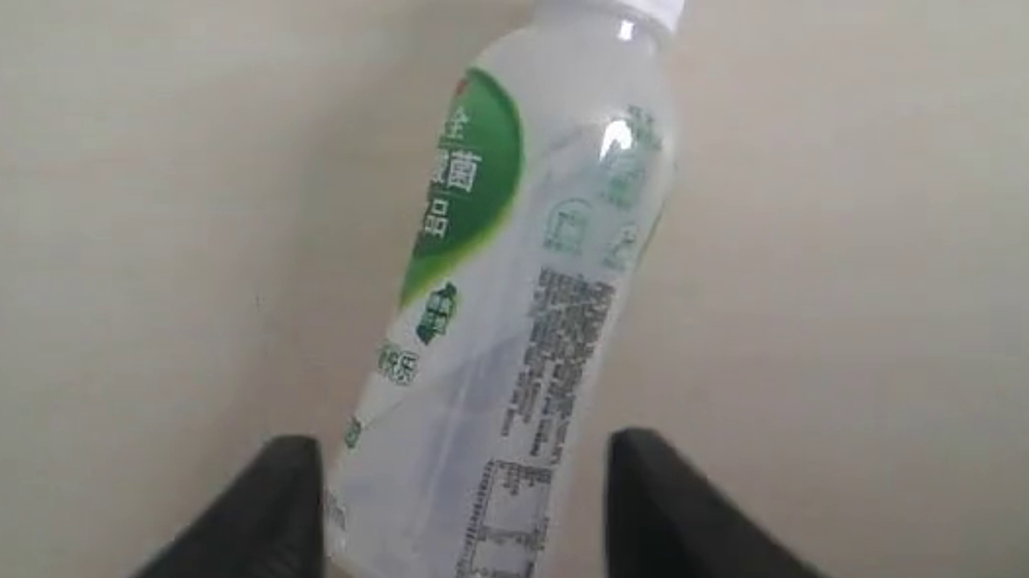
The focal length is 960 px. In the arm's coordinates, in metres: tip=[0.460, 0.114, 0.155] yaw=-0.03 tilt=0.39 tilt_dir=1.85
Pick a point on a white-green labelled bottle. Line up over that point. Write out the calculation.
White-green labelled bottle: pixel (516, 292)
Spot straight below the gripper: (510, 381)
Gap right in the picture: about 0.001 m
Gap up in the picture: about 0.022 m
Picture right, in the arm's axes = (cos(yaw), sin(yaw)) = (cos(-0.03), sin(-0.03)) = (1.000, -0.030)
Picture up, in the arm's axes = (-sin(yaw), cos(yaw)) = (0.030, 1.000)
Move = gap right * picture right + gap up * picture up = 0.001 * (1.000, -0.030) + 0.022 * (0.030, 1.000) = (0.002, 0.022) m
Goal = tip + move = (0.460, 0.114) + (0.002, 0.022) = (0.462, 0.136) m
Length of the move = sqrt(0.002^2 + 0.022^2) = 0.022 m
Lined up already (within 0.02 m)? 0.022 >= 0.02, so no
